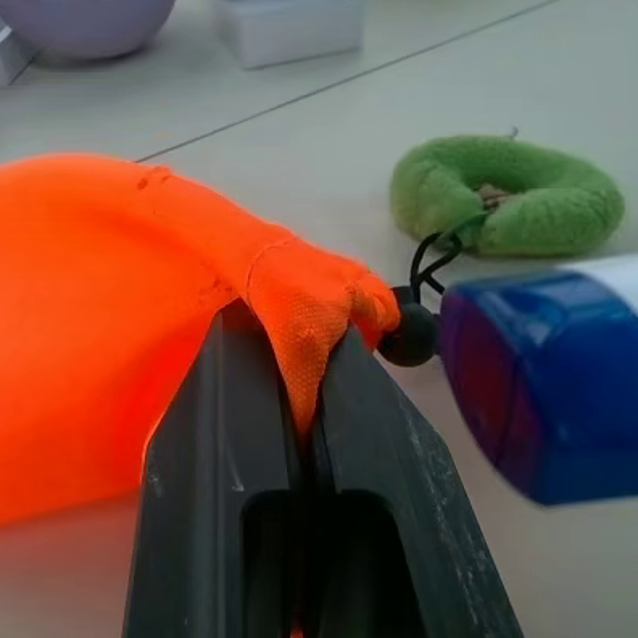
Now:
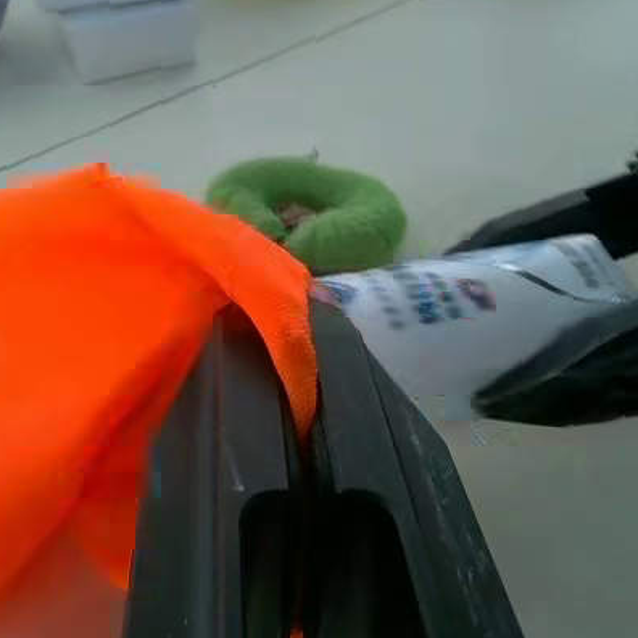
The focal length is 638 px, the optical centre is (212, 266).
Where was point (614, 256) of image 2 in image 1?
out of view
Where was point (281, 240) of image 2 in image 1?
[482, 219]
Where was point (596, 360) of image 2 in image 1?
out of view
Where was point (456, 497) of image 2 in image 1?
on the gripper
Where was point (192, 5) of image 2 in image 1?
out of view
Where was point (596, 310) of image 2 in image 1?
out of view
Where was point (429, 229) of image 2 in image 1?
out of view
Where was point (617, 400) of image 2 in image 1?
out of view
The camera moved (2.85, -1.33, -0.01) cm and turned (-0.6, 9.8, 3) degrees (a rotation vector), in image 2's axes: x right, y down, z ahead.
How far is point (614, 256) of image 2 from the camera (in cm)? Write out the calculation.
Same point in image 1: out of view, so can't triangulate
Depth ≈ 17.1 cm
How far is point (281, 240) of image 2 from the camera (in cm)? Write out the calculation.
Same point in image 1: (482, 219)
Lens distortion: small
Corrected for the turn = (482, 219) rotated by (0.6, -9.8, -3) degrees = (358, 204)
Disparity in x = 358 - 281 = 77 px
Pixels from centre = 358 - 212 = 146 px
Depth = (focal length * move right - pixels from centre * move ahead) / disparity = (638 * 2.85 - 146 * (-0.01)) / 77 = (1818.3 - (-1.46)) / 77 = 1819.76 / 77 = 23.6 cm
